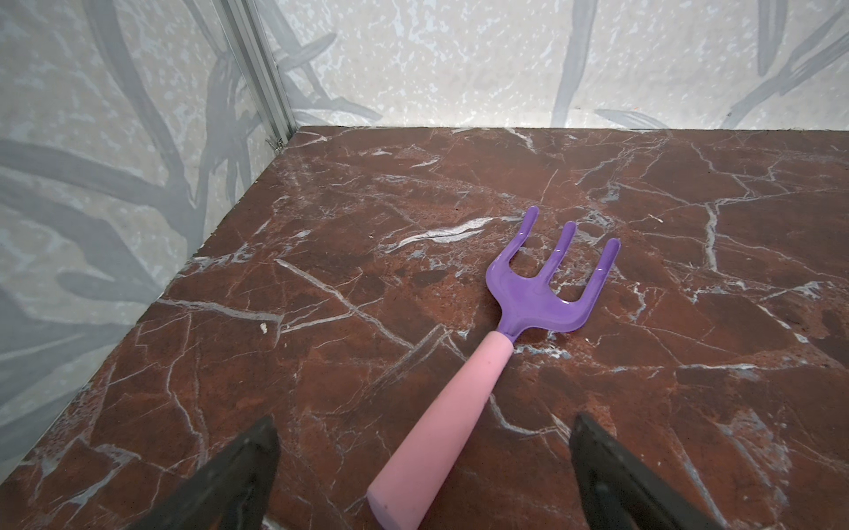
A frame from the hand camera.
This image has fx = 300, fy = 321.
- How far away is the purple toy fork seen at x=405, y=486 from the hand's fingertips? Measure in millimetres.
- 54 mm in a straight line.
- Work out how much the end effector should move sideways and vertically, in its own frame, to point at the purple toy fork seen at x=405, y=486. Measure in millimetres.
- It's 7 mm to the left and 51 mm down.
